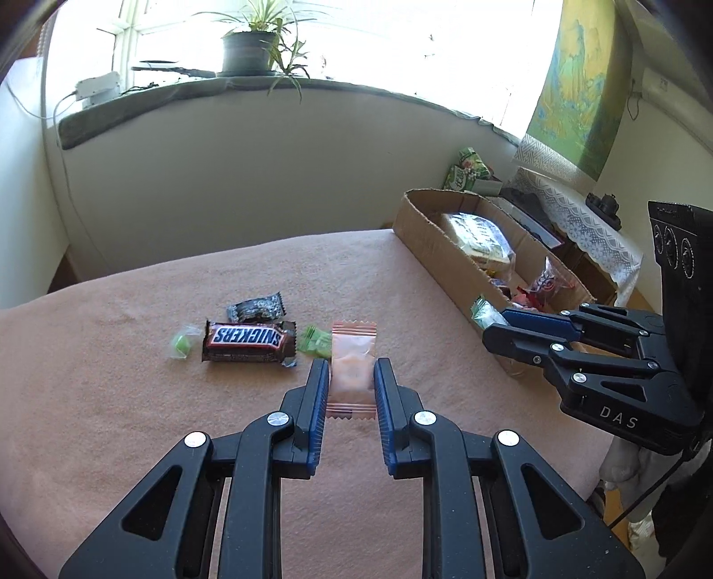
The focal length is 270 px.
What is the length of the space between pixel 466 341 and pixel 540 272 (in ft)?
0.61

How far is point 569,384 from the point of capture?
87 mm

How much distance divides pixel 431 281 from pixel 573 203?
39.84 inches

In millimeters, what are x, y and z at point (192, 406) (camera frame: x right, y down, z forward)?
(-115, 80, 164)

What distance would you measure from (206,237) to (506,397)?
2.302 feet

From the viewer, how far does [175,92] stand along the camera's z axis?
353mm

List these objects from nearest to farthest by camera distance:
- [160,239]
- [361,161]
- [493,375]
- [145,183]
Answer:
[493,375]
[145,183]
[160,239]
[361,161]

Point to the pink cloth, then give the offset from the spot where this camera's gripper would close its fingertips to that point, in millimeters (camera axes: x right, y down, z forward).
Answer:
[134, 400], offset (-167, 45, 20)

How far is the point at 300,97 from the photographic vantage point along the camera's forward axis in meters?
0.49

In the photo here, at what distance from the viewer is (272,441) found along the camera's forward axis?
7.0 centimetres

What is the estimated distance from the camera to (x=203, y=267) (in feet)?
0.86

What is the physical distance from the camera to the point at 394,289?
0.29m

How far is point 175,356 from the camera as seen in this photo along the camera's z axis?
18.3cm

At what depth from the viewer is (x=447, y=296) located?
29.5cm

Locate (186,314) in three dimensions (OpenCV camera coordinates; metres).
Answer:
(-0.150, 0.016, 0.218)

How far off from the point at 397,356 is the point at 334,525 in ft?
0.48

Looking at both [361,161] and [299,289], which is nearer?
[299,289]

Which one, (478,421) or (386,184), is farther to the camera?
(386,184)
